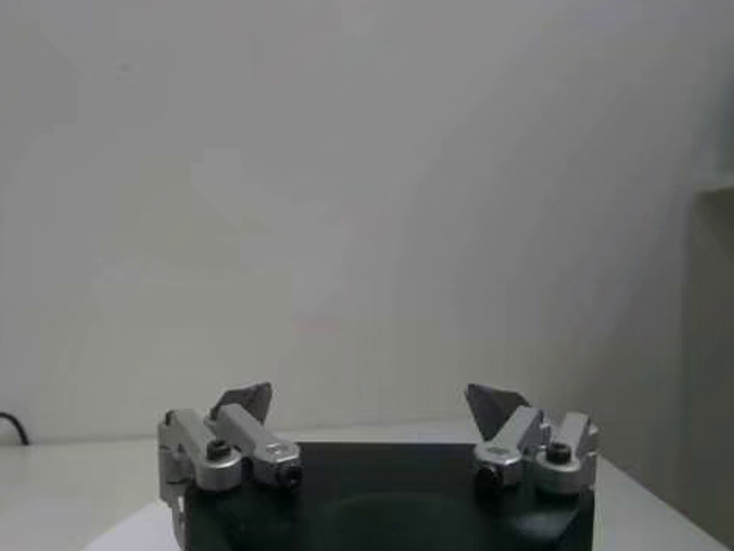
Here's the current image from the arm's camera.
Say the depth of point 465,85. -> I'd say 647 millimeters.
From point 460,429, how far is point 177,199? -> They're about 443 millimeters apart.
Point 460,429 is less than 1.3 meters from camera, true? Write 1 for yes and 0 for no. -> 1
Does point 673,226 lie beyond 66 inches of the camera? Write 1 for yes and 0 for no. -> 0
